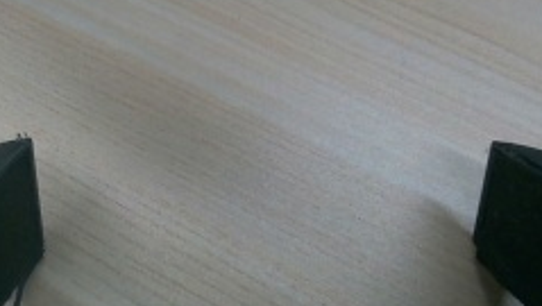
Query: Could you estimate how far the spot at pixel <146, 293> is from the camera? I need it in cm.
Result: 10 centimetres.
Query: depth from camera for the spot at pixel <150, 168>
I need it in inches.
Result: 4 inches.
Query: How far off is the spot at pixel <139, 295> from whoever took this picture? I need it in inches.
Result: 4 inches.
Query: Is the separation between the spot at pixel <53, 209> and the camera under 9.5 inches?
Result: Yes.
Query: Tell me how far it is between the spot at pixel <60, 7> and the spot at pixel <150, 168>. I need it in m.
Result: 0.05 metres.
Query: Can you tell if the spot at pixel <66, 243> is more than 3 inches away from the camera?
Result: Yes.
